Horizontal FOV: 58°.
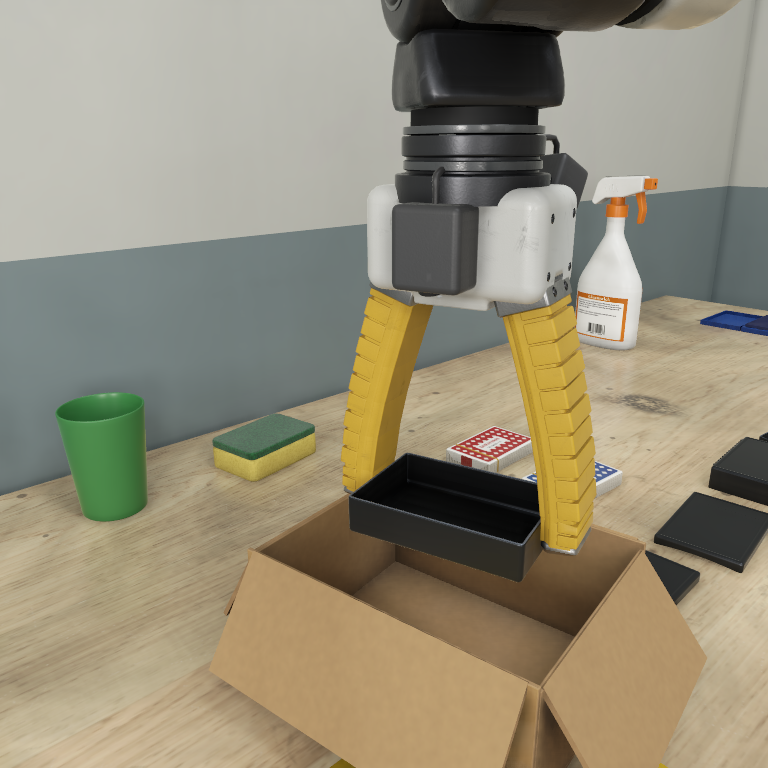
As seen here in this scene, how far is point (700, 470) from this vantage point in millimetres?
709

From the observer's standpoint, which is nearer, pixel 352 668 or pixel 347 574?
pixel 352 668

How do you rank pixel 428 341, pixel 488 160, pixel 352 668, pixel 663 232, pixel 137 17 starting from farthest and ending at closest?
pixel 663 232 > pixel 428 341 > pixel 137 17 > pixel 352 668 > pixel 488 160

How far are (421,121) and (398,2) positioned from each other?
4.6 cm

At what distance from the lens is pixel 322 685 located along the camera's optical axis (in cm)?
36.2

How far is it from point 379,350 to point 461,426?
490 millimetres

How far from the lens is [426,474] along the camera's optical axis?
1.327ft

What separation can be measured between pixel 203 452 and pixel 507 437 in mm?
333

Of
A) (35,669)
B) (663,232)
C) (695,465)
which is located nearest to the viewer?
(35,669)

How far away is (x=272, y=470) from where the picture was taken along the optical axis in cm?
70.5

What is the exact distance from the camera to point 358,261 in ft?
2.99

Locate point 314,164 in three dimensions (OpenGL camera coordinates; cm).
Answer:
(-8.3, 26.3, -82.8)

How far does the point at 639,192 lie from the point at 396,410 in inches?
32.41

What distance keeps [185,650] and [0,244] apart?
40.3cm

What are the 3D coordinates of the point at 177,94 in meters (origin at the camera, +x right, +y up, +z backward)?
(-0.208, 0.292, -0.697)

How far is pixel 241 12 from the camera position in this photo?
2.369 feet

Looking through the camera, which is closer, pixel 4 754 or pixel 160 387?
pixel 4 754

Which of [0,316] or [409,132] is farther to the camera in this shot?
[0,316]

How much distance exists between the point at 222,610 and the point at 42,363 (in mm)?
329

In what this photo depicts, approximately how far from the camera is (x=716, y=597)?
511mm

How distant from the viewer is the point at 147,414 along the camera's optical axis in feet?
2.49

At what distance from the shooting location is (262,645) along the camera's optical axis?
0.39 metres

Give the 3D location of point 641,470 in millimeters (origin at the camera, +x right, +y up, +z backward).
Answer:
(264, -89, -710)
